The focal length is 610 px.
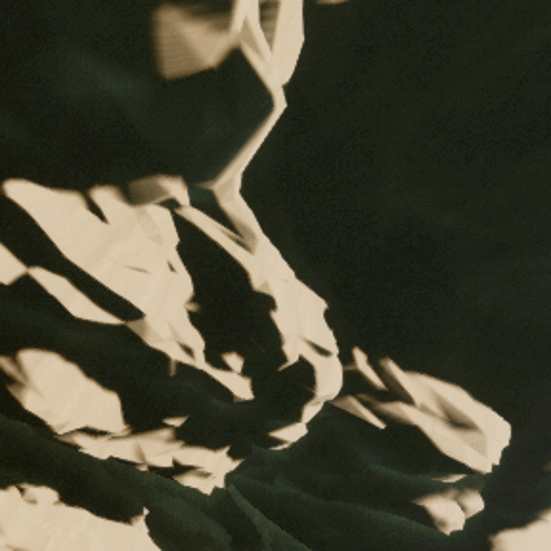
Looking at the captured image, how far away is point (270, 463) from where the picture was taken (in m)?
23.5

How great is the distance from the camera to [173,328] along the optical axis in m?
13.3

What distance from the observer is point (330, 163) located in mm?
19882

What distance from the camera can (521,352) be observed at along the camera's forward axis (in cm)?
2274

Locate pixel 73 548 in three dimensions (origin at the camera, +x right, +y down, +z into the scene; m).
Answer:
(-4.52, 6.18, 14.08)

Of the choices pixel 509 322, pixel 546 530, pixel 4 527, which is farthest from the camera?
pixel 546 530

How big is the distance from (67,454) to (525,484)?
755 inches

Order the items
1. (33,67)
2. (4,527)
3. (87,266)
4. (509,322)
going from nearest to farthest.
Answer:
1. (33,67)
2. (87,266)
3. (4,527)
4. (509,322)

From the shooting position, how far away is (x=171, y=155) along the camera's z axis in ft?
39.5

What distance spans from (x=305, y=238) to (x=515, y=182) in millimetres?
7453

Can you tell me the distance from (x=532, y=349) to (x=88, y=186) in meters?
17.8

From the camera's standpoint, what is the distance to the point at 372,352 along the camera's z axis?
20.4 meters

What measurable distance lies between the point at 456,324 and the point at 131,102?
1473cm

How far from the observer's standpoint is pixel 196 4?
8.46m

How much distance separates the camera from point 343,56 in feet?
53.9

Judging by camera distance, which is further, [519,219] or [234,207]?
[519,219]

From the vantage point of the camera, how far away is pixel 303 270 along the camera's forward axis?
61.2ft

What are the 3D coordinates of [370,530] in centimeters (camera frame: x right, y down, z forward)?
(417, 1106, 2624)

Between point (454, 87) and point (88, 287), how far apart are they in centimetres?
1357

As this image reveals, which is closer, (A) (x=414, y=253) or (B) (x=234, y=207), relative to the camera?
(B) (x=234, y=207)

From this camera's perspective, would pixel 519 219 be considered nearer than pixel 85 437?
No

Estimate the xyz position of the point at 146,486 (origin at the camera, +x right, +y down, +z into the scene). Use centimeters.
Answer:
(-458, 762, 2228)

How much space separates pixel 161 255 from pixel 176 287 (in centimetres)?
81
